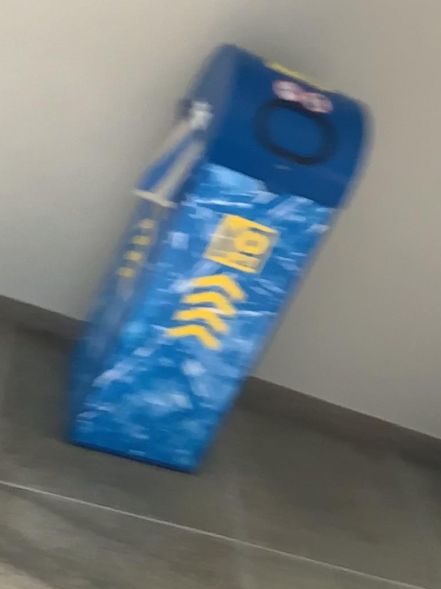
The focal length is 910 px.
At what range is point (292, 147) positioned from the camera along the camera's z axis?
2.13 m

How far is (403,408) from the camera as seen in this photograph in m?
3.15

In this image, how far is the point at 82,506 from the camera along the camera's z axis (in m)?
2.25

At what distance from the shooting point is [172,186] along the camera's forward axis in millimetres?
2269

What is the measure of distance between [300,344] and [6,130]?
1147 millimetres

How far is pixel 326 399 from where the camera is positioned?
3.09m

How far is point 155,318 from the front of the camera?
2.29 m

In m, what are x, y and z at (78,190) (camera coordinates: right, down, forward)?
(-0.41, -0.30, 2.64)

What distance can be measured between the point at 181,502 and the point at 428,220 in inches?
44.7

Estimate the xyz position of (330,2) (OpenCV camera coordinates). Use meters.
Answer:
(0.30, -0.81, 2.45)

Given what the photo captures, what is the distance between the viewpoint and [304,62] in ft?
8.32

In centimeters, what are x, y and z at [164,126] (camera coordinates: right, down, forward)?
(-16, -48, 257)

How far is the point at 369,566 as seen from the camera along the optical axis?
2.53 meters

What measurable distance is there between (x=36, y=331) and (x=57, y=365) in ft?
0.49

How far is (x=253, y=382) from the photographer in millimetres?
2994
